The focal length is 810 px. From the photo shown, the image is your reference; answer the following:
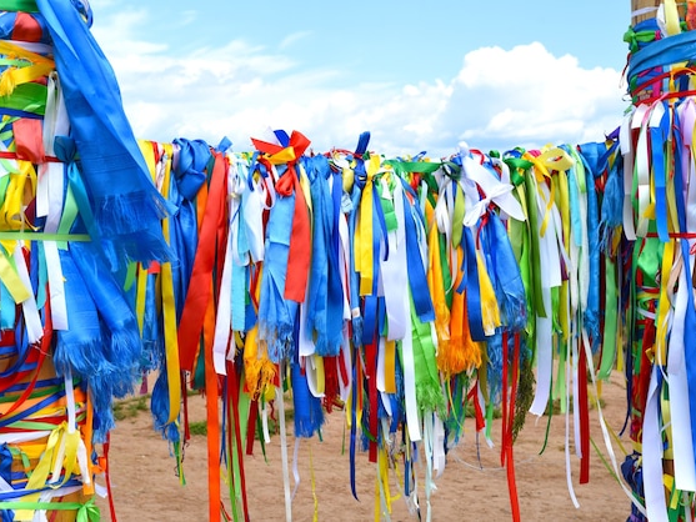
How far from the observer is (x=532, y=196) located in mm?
2089

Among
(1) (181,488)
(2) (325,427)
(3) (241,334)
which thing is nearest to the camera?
(3) (241,334)

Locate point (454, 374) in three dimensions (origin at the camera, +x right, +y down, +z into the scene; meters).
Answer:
(0.28, 0.29, 2.11)

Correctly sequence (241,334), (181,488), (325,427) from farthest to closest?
(325,427)
(181,488)
(241,334)

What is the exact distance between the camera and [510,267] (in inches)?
80.1

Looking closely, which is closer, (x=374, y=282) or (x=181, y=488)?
(x=374, y=282)

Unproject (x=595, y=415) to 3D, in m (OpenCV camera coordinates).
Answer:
(1.69, 1.05, 5.52)

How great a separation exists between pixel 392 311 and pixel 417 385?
0.68ft

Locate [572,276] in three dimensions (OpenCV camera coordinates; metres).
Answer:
(0.59, 0.04, 2.13)

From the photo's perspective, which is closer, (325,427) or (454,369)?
(454,369)

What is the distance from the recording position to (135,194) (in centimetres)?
158

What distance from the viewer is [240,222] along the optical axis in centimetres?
185

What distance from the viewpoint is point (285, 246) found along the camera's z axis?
6.11 feet

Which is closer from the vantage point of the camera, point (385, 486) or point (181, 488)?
point (385, 486)

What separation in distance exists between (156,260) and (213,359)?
0.31 m

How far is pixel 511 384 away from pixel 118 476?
10.3ft

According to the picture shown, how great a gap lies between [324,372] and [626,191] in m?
0.90

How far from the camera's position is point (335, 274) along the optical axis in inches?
75.2

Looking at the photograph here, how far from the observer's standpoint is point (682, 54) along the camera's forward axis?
201cm

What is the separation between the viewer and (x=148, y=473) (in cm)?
462

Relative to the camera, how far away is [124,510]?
159 inches

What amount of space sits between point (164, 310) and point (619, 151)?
47.9 inches

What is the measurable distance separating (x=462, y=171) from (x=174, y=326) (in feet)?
2.61
